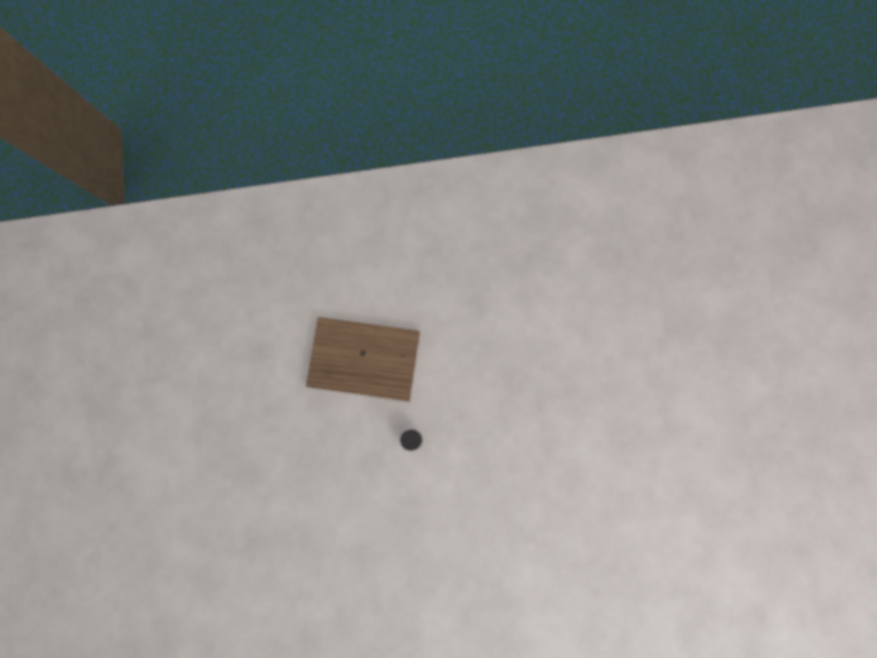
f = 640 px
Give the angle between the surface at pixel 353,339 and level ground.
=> 0 deg
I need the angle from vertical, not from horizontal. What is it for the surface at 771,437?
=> 90 deg
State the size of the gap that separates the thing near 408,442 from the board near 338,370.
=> 4.4 cm
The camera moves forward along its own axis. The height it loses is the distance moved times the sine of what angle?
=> 80 deg
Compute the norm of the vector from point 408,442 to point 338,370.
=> 16.6 cm
